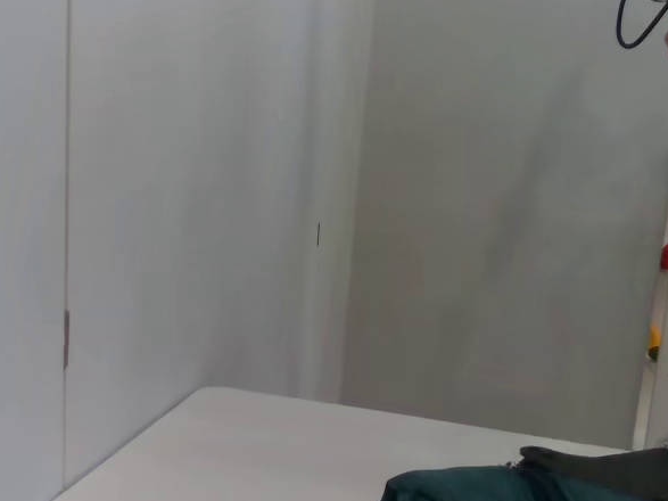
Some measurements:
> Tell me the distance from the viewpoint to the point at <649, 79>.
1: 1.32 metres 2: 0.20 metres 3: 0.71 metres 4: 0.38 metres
1
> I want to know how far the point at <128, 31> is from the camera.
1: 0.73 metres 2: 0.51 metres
2
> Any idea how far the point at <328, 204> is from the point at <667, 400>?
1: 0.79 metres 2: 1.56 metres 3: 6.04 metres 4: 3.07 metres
1
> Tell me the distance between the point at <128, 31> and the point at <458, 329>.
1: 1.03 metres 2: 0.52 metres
1
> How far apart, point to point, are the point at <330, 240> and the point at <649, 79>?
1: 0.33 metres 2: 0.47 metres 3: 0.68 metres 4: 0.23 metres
3
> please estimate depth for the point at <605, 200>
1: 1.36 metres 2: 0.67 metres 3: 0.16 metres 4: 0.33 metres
1
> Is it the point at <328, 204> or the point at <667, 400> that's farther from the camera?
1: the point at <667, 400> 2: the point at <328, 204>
1
